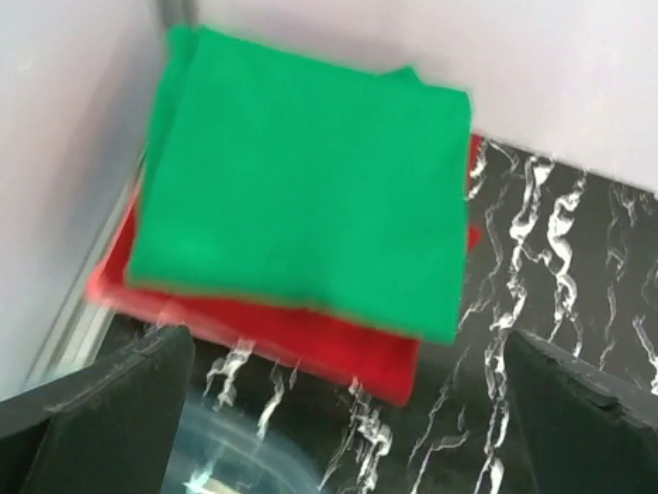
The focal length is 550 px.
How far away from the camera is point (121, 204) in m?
0.547

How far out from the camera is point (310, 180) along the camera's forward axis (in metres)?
0.381

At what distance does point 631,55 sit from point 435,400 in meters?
0.332

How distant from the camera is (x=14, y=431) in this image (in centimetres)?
7.8

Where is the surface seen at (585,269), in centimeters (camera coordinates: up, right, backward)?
(-2.2, 25.6, -53.3)

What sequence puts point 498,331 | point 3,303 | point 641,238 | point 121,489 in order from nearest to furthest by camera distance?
point 121,489
point 3,303
point 498,331
point 641,238

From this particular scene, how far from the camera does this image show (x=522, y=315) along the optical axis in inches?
19.84

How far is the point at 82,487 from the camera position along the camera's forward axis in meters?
0.091

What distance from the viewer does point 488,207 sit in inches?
21.62

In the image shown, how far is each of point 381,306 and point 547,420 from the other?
0.245m

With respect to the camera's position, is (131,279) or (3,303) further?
(3,303)

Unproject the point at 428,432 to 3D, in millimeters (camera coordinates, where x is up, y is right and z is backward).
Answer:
(-156, 83, -450)

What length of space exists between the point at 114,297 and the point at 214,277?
3.67 inches

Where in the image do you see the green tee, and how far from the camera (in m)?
(304,217), 0.370 m

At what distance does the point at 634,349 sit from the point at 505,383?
140 millimetres

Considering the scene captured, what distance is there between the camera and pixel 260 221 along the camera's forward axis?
0.362m

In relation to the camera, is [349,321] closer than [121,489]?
No

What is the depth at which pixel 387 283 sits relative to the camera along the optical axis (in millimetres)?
368
